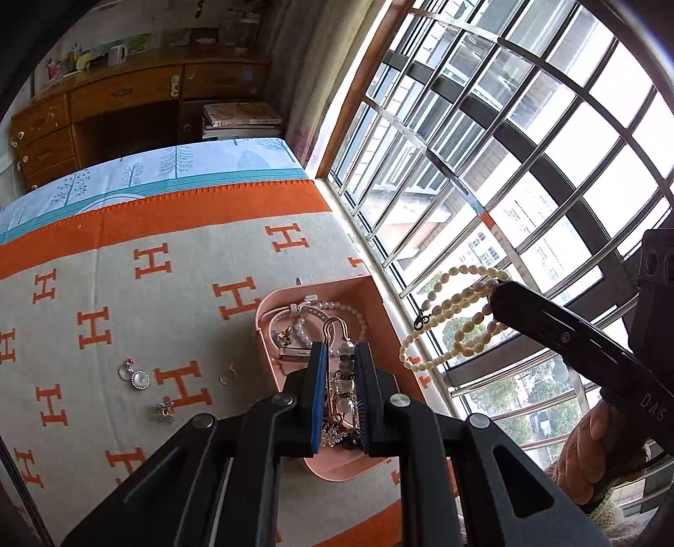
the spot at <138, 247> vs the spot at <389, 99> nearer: The spot at <138, 247>
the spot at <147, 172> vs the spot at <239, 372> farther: The spot at <147, 172>
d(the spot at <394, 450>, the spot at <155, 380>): 22.3 cm
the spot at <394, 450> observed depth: 6.6 cm
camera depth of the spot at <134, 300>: 21.3 cm
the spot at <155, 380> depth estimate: 18.5 cm
